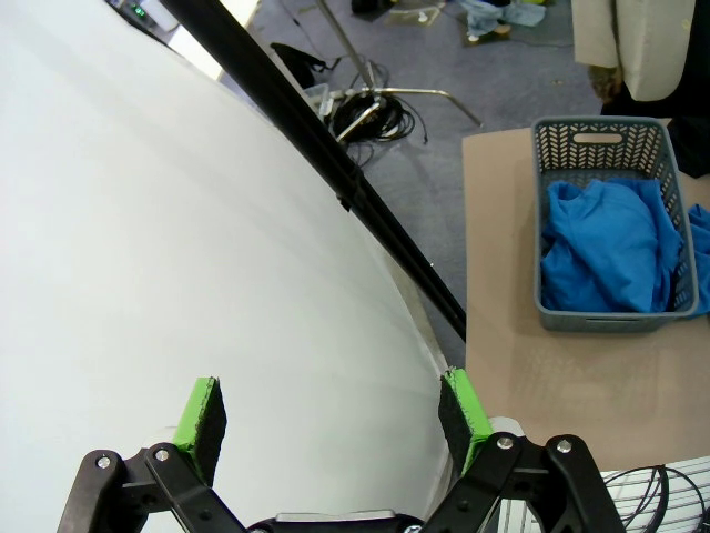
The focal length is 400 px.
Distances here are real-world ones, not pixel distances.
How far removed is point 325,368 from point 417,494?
543mm

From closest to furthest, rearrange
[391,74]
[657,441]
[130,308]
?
[130,308] < [657,441] < [391,74]

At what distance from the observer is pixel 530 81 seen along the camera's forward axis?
1.74 meters

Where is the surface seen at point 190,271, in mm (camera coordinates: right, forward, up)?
(-209, 486, -4)

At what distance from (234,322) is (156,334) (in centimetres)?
14.2

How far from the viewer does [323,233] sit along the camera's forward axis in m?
1.13

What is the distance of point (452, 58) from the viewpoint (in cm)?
202.3

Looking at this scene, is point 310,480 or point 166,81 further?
point 166,81

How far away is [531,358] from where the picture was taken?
21.46 inches

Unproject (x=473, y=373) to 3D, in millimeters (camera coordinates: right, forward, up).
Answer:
(179, 574, -158)

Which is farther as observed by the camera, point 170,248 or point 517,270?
point 517,270

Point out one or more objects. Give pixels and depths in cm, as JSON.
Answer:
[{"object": "basket", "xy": [606, 139], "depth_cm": 55.0}]

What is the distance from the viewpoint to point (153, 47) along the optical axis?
31.91 inches

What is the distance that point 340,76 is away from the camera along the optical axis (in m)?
2.37

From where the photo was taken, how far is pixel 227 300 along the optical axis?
0.53 m

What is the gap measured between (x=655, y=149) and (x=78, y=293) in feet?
2.57

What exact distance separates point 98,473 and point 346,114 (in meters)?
2.27

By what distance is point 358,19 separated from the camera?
8.417 feet
